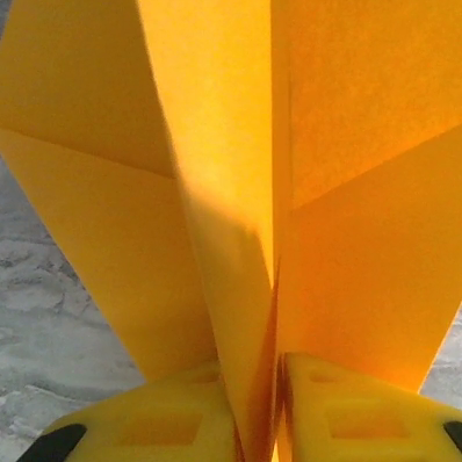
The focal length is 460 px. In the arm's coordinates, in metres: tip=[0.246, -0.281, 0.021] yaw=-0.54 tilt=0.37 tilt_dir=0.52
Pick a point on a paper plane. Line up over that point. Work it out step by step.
Paper plane: at (367, 102)
Spot straight below the gripper: (257, 363)
Gap right in the picture ≈ 0.016 m
Gap up in the picture ≈ 0.054 m
Picture right, in the arm's axes = (cos(yaw), sin(yaw)) = (cos(-0.54), sin(-0.54)) = (0.858, -0.514)
Picture up, in the arm's axes = (-sin(yaw), cos(yaw)) = (0.514, 0.858)
Move = gap right × picture right + gap up × picture up = 0.016 × (0.858, -0.514) + 0.054 × (0.514, 0.858) = (0.041, 0.038) m
Goal = tip + move = (0.246, -0.281) + (0.041, 0.038) = (0.287, -0.243) m
Distance to move = √(0.041² + 0.038²) = 0.056 m
Already lined up (within 0.02 m)? 0.056 ≥ 0.02, so no
